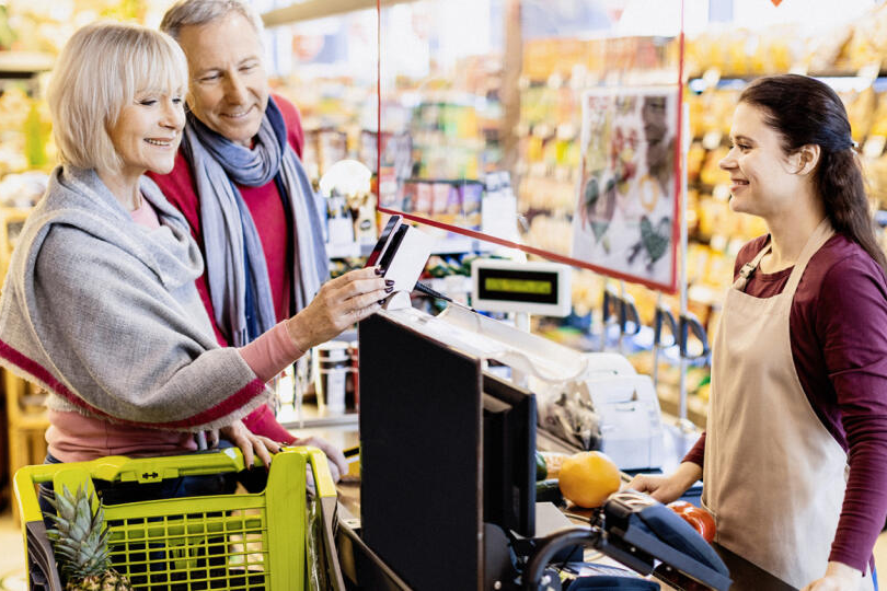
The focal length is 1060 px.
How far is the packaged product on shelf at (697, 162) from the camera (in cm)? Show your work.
Edge pixels: (698, 142), (692, 182)
Physical size ≈ 25.2 cm
Size in pixels = √((698 − 692)² + (182 − 142)²) = 40 px
Depth = focal length × physical size ÷ size in pixels = 1060 × 25.2 ÷ 40 = 667.8 cm
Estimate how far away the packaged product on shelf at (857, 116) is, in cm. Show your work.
Edge pixels: (848, 91), (864, 143)
Physical size ≈ 26.4 cm
Size in pixels = √((864 − 848)² + (143 − 91)²) = 54 px
Depth = focal length × physical size ÷ size in pixels = 1060 × 26.4 ÷ 54 = 518.2 cm
